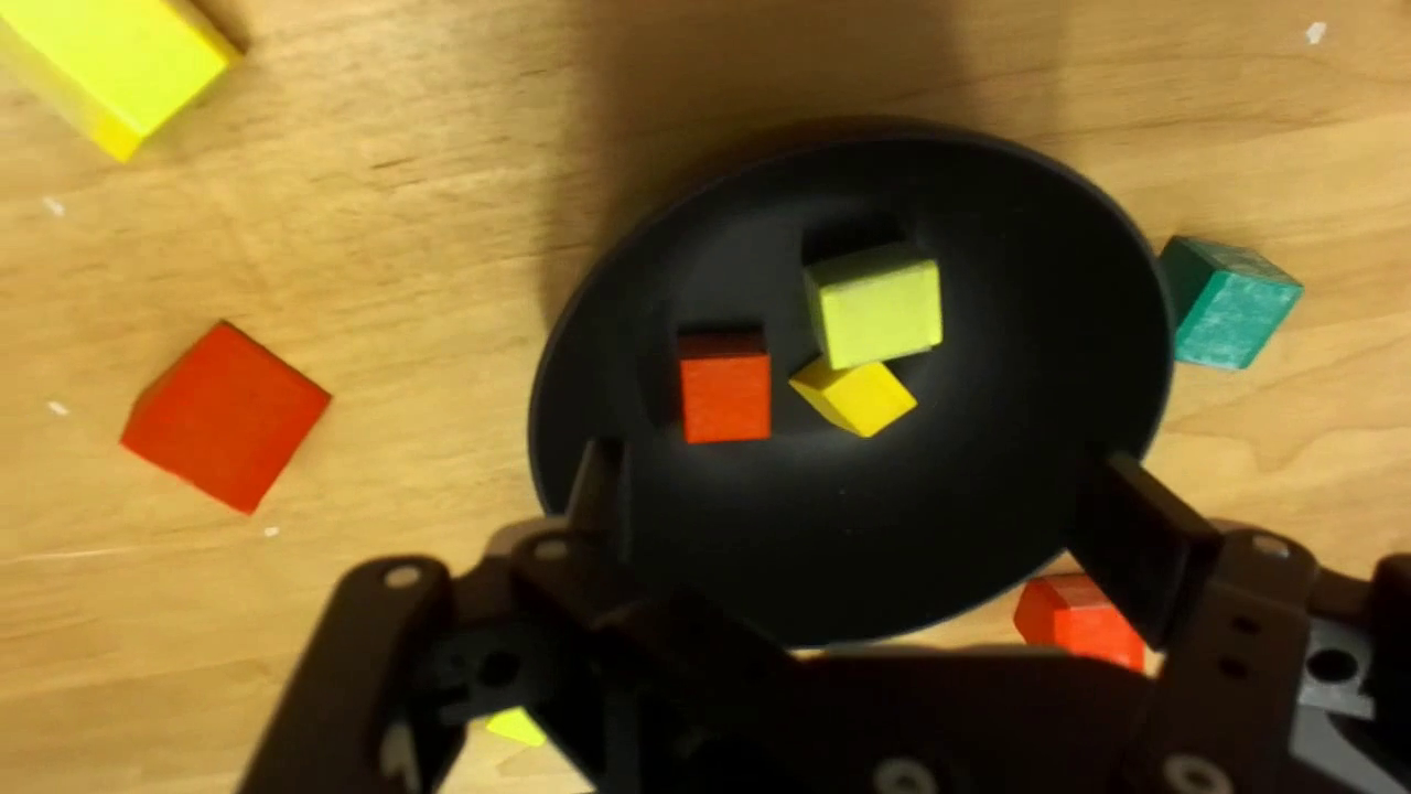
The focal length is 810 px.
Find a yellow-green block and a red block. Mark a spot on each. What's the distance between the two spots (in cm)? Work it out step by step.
Yellow-green block: pixel (874, 288), depth ≈ 22.7 cm
Red block: pixel (227, 411), depth ≈ 24.0 cm
Difference in the image plane ≈ 19.2 cm
Depth difference = 24.0 − 22.7 = 1.3 cm
Distance = √(difference in the image plane² + depth difference²) = √(19.2² + 1.3²) = 19.2 cm
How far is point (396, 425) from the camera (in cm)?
27.6
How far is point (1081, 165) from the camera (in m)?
0.25
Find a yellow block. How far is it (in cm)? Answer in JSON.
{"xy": [119, 58], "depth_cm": 17.2}
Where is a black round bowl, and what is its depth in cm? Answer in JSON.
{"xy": [844, 536], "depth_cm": 28.6}
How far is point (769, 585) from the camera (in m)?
0.27
